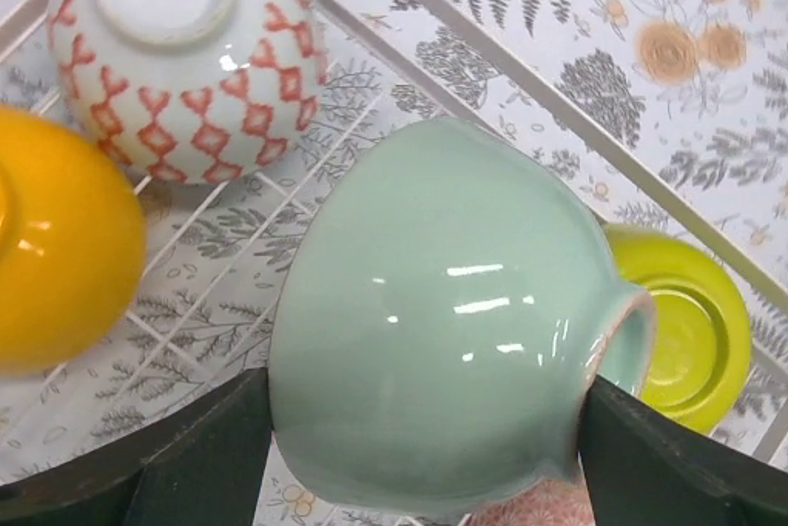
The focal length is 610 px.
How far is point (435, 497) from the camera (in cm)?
14.5
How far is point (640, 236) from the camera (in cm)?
25.7
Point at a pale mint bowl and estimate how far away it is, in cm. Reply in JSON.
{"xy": [441, 323], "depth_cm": 13.1}
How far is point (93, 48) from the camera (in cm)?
22.2
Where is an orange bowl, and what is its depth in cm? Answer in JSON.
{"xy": [34, 238], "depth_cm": 20.9}
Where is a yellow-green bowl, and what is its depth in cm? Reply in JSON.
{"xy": [690, 329], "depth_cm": 24.7}
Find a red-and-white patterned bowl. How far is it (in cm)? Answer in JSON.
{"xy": [179, 37], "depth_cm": 21.8}
